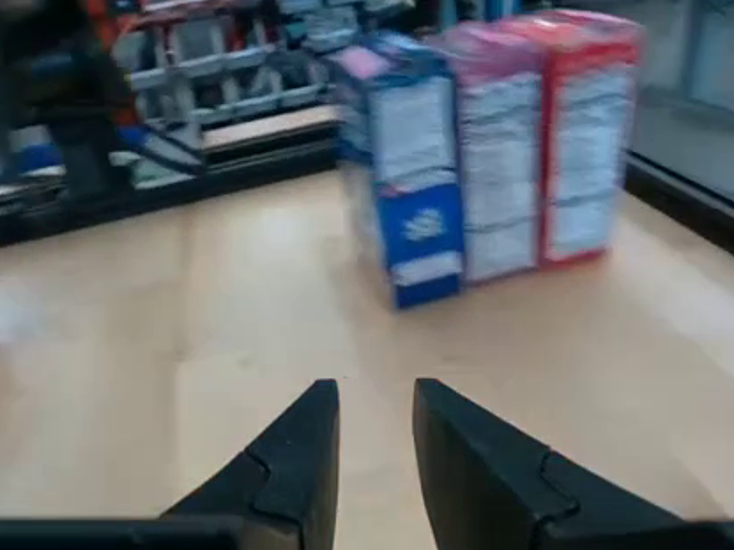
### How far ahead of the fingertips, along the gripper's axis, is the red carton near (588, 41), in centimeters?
18.2cm

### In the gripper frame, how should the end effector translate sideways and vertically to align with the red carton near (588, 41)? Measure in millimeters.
109mm right; 77mm up

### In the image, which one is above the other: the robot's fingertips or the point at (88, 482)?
the robot's fingertips

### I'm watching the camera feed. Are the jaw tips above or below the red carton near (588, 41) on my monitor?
below

